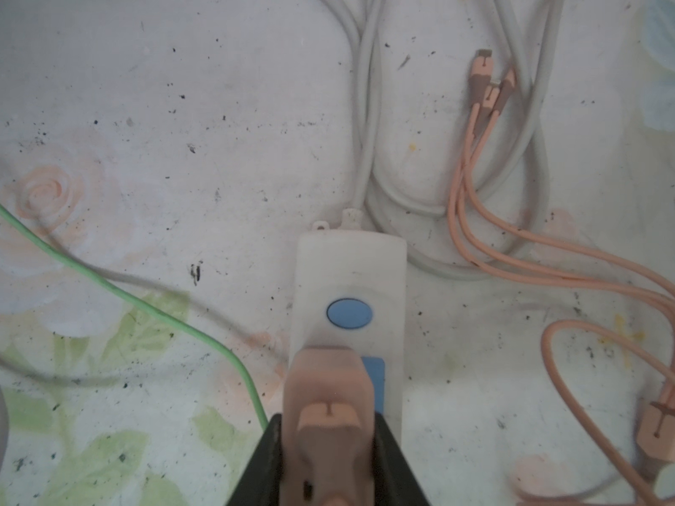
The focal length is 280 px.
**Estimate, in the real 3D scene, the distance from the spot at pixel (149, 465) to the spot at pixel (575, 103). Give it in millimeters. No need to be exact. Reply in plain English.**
The distance is about 302 mm.

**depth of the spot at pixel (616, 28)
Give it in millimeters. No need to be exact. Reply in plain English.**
The spot at pixel (616, 28) sits about 185 mm away.

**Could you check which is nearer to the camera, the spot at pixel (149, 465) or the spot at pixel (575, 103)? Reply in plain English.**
The spot at pixel (149, 465) is closest.

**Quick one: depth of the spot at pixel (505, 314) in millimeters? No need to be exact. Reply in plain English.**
The depth is 156 mm.

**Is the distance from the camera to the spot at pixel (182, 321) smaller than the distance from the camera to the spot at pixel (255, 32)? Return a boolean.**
true

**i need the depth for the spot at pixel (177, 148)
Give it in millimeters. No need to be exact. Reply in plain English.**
Roughly 162 mm.

